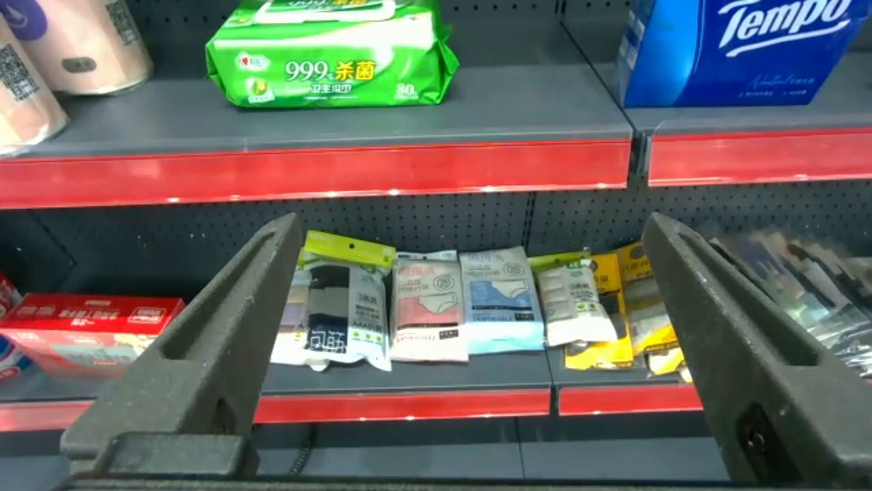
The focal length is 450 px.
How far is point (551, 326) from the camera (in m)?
0.69
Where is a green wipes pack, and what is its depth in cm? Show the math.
Pixel: (331, 57)
Opposite edges: (206, 53), (454, 53)
Size in pixels = 454 - 206 = 248 px
Physical size: about 20.3 cm
Depth = focal length * physical size / size in pixels = 450 * 20.3 / 248 = 36.8 cm
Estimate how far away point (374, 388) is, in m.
0.66
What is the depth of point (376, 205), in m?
0.76
